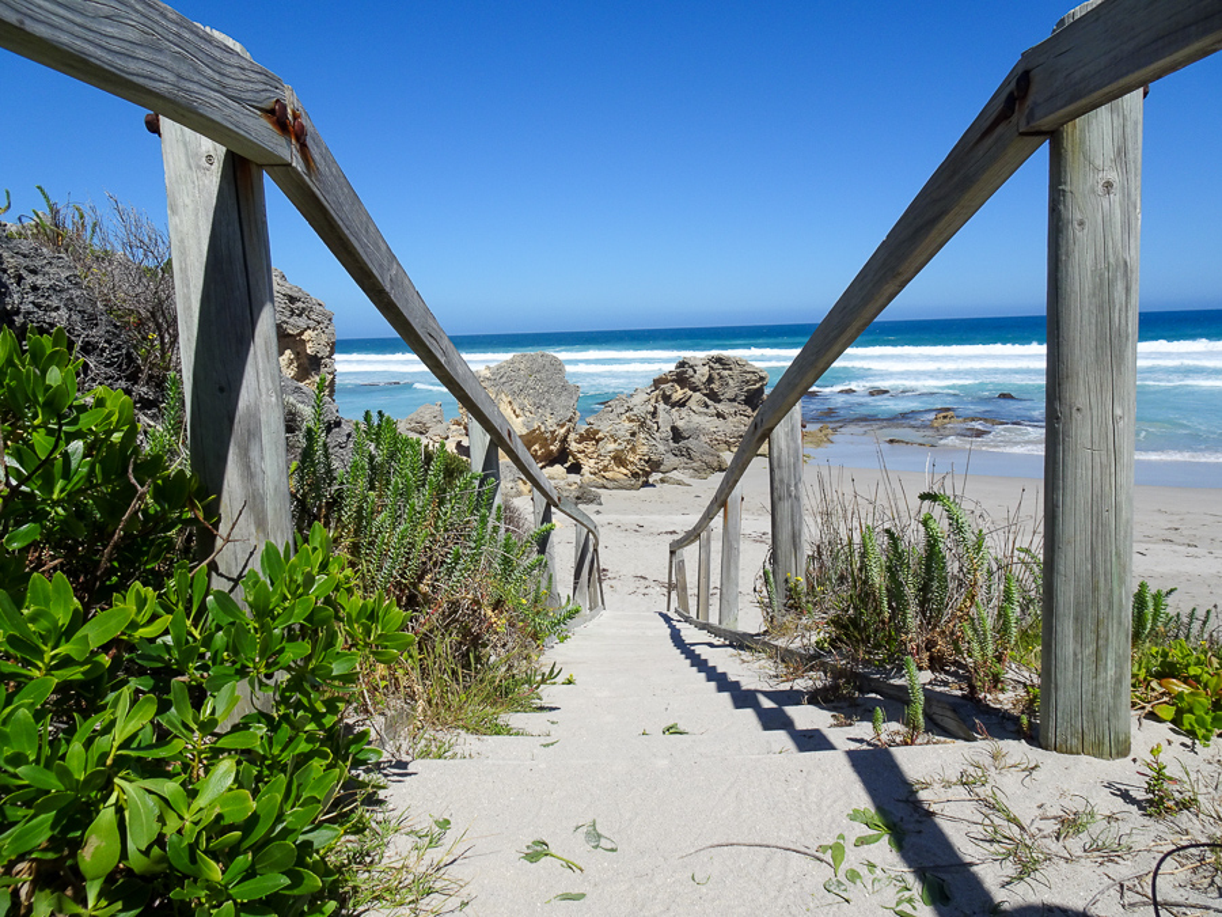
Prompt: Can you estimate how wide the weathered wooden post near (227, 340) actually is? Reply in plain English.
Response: I'd say 0.4 feet.

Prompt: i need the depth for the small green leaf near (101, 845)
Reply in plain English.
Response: Depth: 2.8 feet.

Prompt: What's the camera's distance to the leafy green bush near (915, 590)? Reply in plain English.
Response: Its depth is about 6.4 feet.

